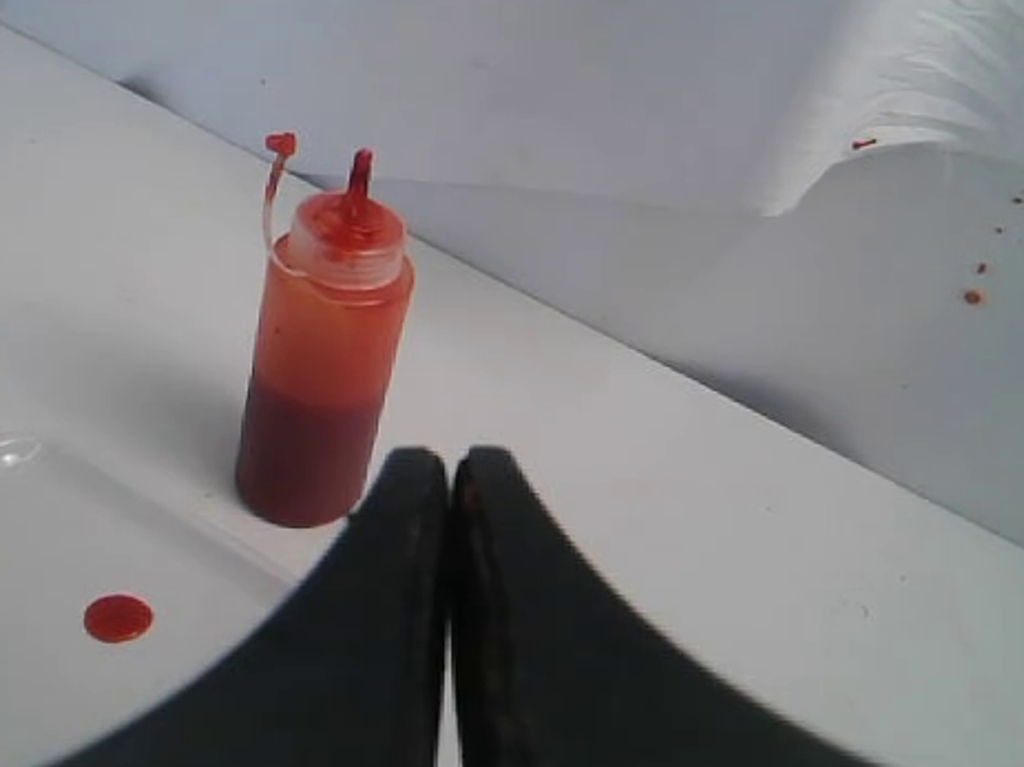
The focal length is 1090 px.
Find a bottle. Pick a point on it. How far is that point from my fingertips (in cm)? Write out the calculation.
Where the fingertips would meet: pixel (447, 586), depth: about 12.0 cm
Bottle: pixel (324, 365), depth: about 50.3 cm
Forward = object depth - fingertip depth = 50.3 - 12.0 = 38.3 cm
Right of the fingertips: about -5.2 cm
Down from the fingertips: about 0.6 cm
Total distance = sqrt(forward^2 + right^2 + down^2) = sqrt(38.3^2 + (-5.2)^2 + 0.6^2) = 38.7 cm
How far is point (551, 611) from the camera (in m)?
0.082
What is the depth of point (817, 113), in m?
0.556
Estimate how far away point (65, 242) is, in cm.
73.0
